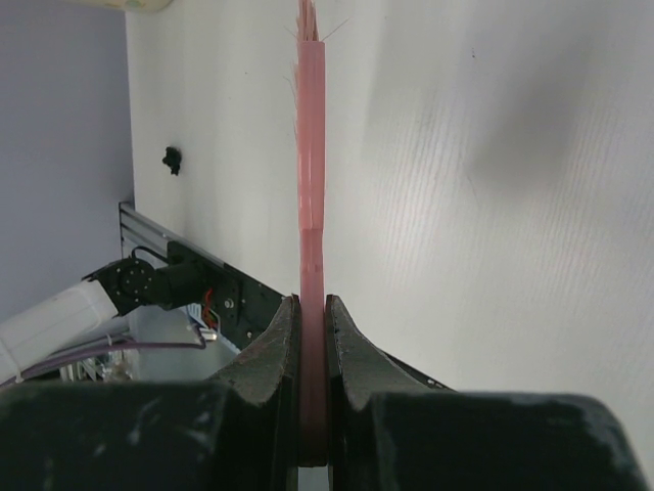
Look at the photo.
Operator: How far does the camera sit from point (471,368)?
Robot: 336 mm.
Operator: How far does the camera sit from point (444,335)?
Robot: 348 mm.
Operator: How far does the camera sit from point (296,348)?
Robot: 108 mm.
